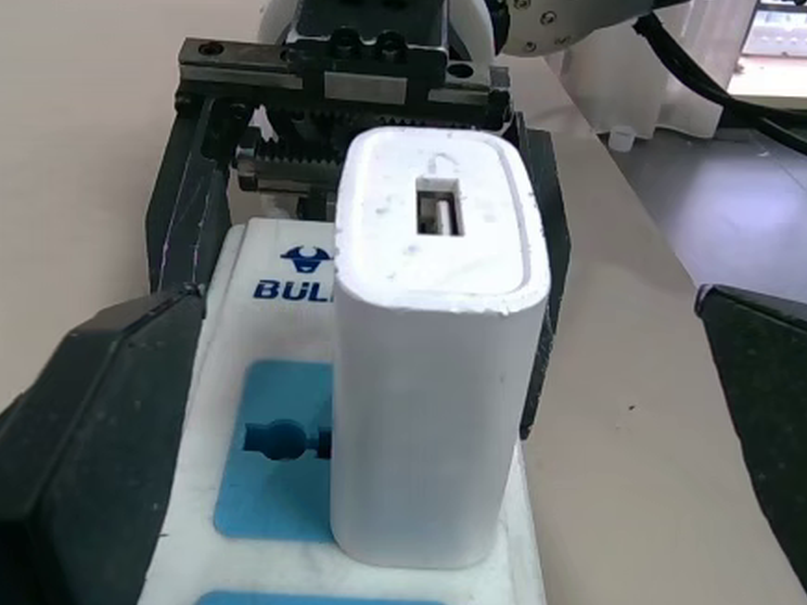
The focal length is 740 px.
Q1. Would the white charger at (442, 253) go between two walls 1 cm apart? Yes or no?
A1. No

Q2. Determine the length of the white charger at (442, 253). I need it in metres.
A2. 0.061 m

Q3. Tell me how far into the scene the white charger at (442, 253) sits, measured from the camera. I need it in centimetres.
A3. 8.4 cm

